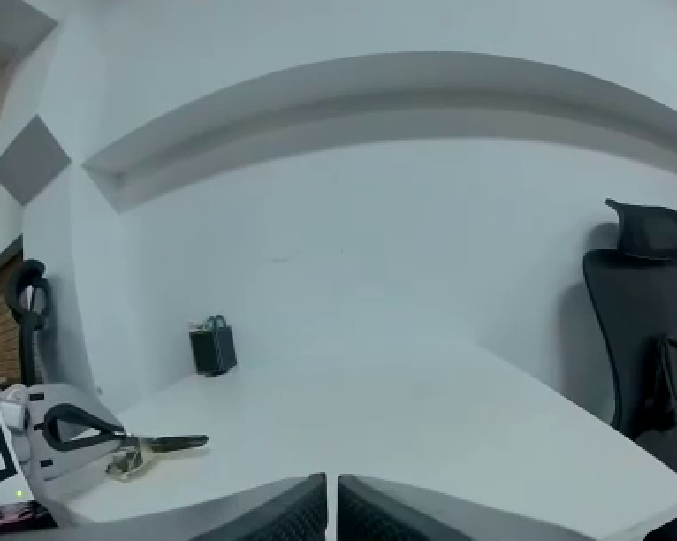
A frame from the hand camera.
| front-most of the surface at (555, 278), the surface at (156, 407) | The surface at (156, 407) |
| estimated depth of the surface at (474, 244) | 72.5 cm |
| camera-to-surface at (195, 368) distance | 77.8 cm |
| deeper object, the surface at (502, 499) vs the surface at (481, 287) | The surface at (481, 287) |
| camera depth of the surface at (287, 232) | 78.1 cm |
